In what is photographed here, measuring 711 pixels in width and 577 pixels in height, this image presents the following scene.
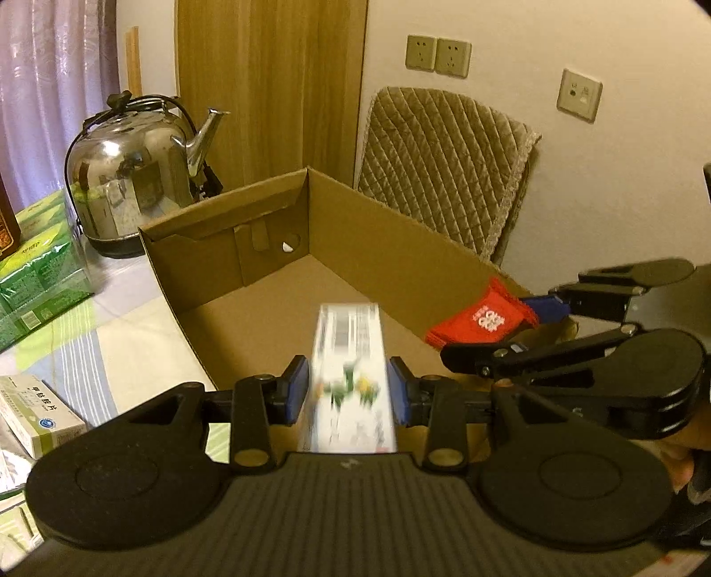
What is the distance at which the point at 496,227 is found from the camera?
0.652 meters

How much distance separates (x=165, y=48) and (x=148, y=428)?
730 millimetres

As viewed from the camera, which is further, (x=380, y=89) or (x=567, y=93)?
(x=380, y=89)

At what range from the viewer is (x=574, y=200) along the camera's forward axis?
57.5 centimetres

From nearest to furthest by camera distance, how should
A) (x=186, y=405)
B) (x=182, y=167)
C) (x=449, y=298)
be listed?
(x=186, y=405) → (x=449, y=298) → (x=182, y=167)

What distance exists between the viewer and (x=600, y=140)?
1.555ft

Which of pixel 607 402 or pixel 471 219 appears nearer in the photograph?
pixel 607 402

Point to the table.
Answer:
[133, 328]

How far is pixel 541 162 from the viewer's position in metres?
0.591

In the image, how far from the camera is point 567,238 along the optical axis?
0.622 metres

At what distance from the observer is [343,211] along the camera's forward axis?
1.193 ft

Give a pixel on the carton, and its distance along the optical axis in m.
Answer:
(400, 262), 0.330 m

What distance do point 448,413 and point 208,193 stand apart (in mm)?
556

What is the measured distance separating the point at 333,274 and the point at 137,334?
0.857 ft

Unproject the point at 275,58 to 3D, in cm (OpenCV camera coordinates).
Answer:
(-16.3, -49.2, 58.7)

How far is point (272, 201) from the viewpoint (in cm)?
36.3

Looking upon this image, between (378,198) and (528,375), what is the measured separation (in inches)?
30.66

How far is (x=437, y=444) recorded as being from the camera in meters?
0.066

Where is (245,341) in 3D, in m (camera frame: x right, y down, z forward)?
(-0.112, 0.061, 0.342)

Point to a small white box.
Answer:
(40,412)
